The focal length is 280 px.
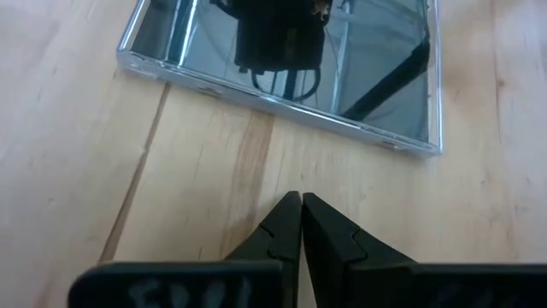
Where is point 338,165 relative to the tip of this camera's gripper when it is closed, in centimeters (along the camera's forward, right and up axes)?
(0.1, 1.5, 1.5)

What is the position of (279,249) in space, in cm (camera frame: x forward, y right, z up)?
(6.2, 0.1, -2.1)

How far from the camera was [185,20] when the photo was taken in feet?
0.360

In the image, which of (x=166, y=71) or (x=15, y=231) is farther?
(x=166, y=71)

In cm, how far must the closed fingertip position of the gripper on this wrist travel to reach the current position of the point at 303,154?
2.0

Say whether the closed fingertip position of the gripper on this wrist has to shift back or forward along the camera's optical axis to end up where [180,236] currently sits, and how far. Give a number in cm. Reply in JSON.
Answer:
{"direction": "back", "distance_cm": 2.0}

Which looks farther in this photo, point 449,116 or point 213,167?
point 449,116

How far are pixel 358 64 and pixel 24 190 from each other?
0.427 ft

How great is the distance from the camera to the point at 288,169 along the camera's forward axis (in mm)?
105

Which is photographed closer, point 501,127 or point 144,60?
point 144,60

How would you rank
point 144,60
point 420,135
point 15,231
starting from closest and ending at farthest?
point 15,231 < point 144,60 < point 420,135

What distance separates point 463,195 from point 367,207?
48mm

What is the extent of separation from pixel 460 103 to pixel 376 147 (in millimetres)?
57

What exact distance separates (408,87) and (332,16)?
4.9 cm

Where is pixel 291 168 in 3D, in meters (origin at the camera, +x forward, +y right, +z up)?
(0.106, 0.006, -0.005)

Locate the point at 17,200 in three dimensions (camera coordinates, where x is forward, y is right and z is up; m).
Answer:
(0.078, -0.073, -0.012)

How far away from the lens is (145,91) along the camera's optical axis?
9.9 cm

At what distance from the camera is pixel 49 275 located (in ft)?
0.252

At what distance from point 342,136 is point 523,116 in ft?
0.348

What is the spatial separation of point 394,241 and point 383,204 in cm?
1.5

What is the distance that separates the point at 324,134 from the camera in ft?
0.375

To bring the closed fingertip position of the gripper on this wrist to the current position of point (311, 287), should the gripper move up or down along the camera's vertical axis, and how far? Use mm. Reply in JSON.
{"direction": "down", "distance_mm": 26}

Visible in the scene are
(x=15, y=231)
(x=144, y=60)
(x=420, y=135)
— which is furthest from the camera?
(x=420, y=135)

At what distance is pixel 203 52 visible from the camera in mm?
107

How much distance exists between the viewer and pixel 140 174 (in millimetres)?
90

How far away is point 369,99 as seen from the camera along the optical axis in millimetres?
121

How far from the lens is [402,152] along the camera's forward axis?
0.120 m
